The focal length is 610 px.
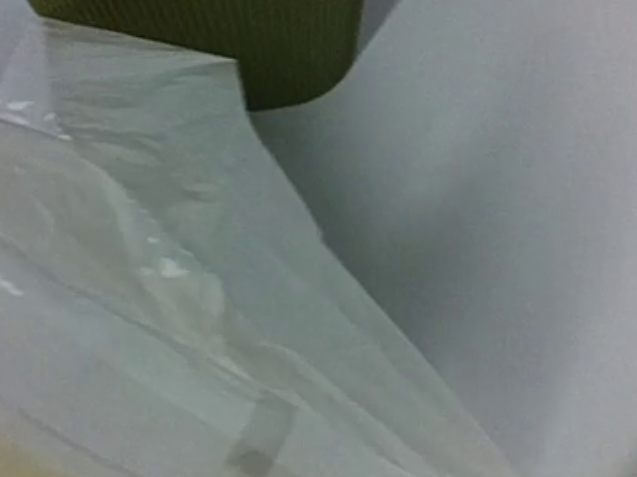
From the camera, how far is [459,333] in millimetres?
348

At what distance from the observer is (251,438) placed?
0.323 metres

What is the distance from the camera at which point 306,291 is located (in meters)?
0.355

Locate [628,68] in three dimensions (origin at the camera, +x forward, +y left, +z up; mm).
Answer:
(415, -237, 130)

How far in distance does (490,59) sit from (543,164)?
0.291ft

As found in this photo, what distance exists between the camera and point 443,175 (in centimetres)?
38.3

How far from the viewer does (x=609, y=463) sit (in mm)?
319

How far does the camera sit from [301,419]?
32.8cm

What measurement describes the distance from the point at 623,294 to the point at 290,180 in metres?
0.224

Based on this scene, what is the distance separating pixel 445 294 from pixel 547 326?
6.6 centimetres

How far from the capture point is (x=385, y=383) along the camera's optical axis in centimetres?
33.8

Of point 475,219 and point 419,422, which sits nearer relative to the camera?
point 419,422

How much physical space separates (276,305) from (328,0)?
0.173 meters

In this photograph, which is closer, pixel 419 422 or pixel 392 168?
pixel 419 422

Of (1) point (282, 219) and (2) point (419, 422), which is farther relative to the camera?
(1) point (282, 219)

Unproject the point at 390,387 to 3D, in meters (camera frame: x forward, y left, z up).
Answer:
(0.337, -0.040, -0.084)

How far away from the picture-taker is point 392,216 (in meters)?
0.373

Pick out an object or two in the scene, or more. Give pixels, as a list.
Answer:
- bag film (47, 291)
